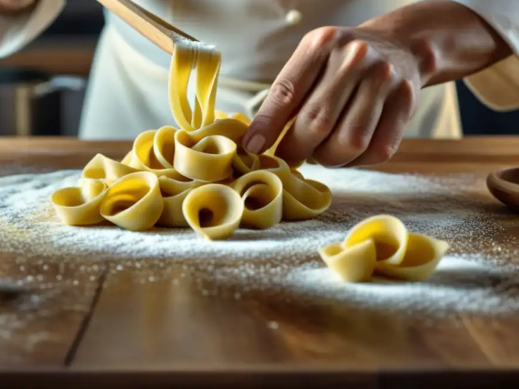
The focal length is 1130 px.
- what is distance of the white apron to the camera
A: 0.532 m
B: 1.083 m
C: 0.261 m
- B: 1.083 m
